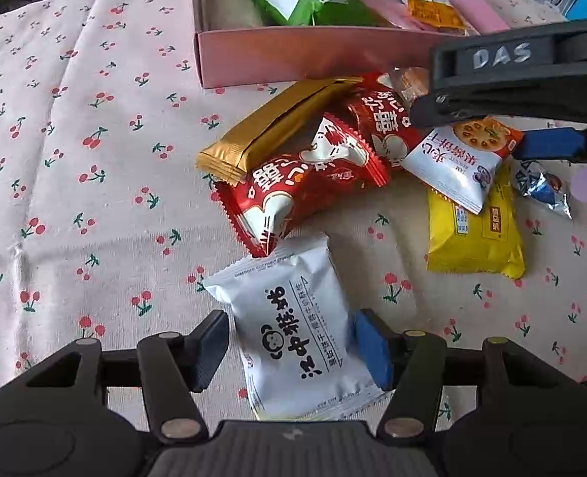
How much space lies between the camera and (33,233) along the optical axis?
17.7cm

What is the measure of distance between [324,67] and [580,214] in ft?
0.703

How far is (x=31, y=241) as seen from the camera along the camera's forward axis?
0.175 meters

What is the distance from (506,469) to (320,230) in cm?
15.2

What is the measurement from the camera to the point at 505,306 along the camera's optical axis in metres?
0.186

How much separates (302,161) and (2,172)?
0.645 feet

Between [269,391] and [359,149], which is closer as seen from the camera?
[269,391]

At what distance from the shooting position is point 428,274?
7.49 inches

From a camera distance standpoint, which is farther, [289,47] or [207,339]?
[289,47]

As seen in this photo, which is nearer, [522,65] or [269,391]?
[522,65]

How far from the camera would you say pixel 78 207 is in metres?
0.186

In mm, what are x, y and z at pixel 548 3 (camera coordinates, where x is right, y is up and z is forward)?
(965, 874, 968)

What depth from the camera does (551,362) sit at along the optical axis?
174mm

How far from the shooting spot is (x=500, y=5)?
1.135 ft

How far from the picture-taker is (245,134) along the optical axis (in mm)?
195

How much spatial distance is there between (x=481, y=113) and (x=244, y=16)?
0.616ft

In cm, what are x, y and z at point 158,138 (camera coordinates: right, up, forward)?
(-8.0, 5.9, 20.9)
